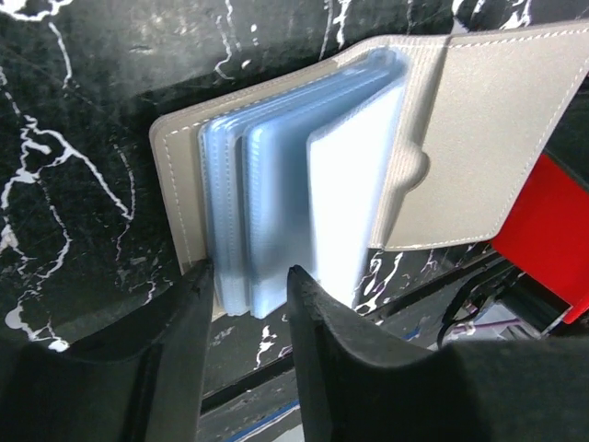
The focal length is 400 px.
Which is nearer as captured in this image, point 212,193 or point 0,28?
point 0,28

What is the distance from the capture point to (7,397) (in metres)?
0.03

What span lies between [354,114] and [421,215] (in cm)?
8.9

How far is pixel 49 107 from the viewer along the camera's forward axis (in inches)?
3.31

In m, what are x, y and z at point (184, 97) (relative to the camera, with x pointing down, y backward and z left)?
(-0.033, -0.103, 0.029)

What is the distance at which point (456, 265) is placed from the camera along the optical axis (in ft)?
1.14

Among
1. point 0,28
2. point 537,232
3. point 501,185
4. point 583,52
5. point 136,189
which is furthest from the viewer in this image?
point 537,232

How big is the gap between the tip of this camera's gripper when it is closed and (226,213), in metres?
0.03

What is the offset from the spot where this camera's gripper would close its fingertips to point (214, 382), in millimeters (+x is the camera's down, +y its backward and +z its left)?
(72, -72, 28)

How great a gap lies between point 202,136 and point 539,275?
1.023ft

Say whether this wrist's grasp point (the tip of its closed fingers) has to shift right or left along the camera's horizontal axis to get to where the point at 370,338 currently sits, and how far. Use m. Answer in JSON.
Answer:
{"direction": "right", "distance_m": 0.033}

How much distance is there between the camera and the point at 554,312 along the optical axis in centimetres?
41.7

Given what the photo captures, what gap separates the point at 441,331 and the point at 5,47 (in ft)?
1.52

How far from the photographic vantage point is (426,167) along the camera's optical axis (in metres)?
0.17

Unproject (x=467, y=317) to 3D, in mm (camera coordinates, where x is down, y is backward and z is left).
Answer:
(101, -434, -179)

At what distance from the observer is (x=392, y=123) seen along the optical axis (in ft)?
0.44

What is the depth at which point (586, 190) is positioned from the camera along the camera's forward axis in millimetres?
197

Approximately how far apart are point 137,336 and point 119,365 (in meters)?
0.03

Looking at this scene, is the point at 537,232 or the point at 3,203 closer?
the point at 3,203

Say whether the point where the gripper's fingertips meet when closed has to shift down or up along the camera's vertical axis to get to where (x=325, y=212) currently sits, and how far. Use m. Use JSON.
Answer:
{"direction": "up", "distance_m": 0.022}

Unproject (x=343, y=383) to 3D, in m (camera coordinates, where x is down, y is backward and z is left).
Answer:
(0.025, -0.061, -0.007)

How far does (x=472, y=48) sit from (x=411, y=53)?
2.0 centimetres

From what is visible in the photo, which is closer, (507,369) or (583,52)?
(507,369)

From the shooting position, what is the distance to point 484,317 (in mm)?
499

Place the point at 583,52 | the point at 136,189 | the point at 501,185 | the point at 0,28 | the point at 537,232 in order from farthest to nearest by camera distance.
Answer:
the point at 537,232 > the point at 501,185 > the point at 583,52 > the point at 136,189 > the point at 0,28

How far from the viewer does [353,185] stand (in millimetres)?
134
